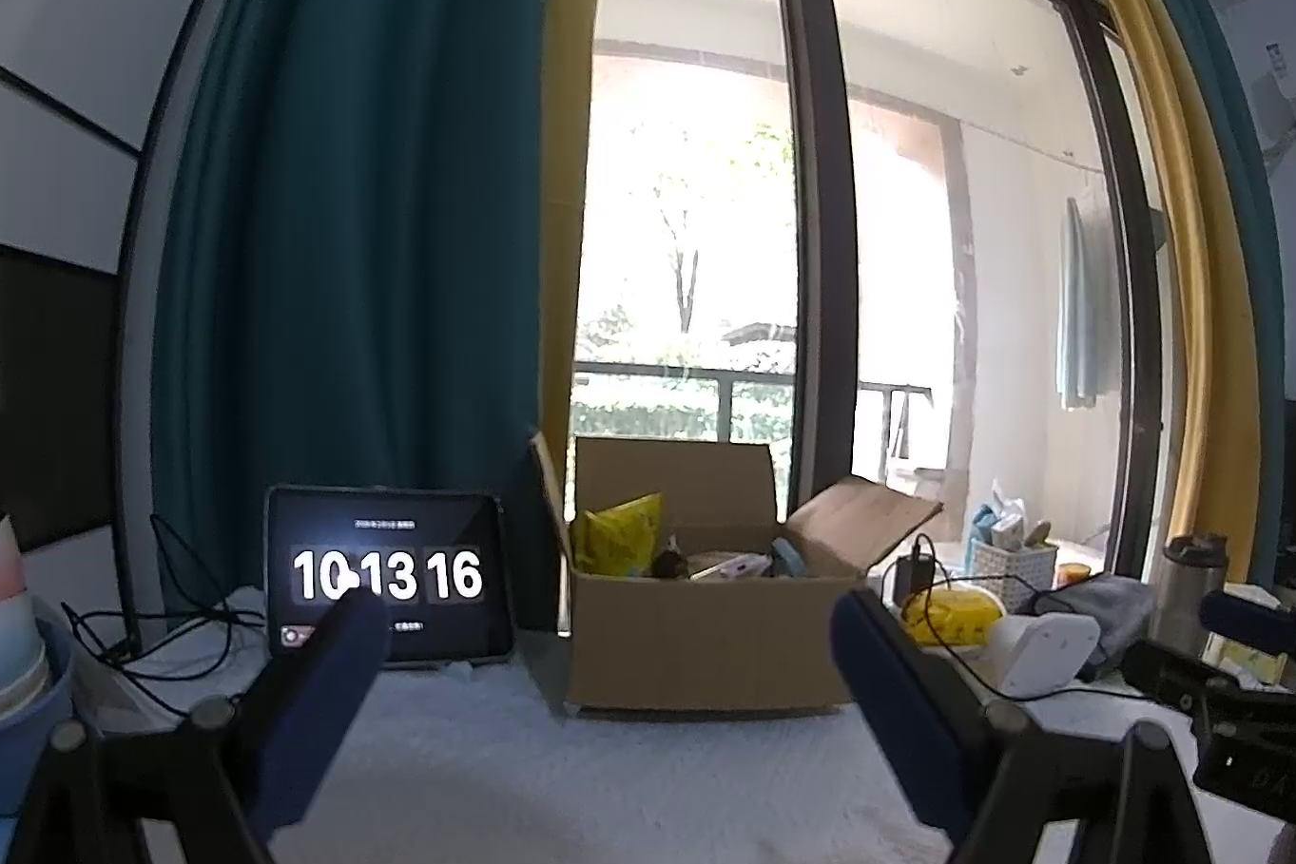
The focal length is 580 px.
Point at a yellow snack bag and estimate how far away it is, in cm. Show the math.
Pixel: (618, 535)
Opposite edges: (569, 538), (660, 534)
Size in pixels = sqrt((660 - 569)^2 + (538 - 534)^2) = 91 px
True size: about 10.4 cm
Distance = focal length * true size / size in pixels = 580 * 10.4 / 91 = 66.3 cm
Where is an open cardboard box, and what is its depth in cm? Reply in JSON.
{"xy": [704, 638], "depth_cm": 46.1}
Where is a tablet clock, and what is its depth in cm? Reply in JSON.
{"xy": [389, 576], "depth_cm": 53.6}
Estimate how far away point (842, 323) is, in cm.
73.7
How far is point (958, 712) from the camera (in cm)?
7.2
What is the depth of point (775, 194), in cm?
84.7
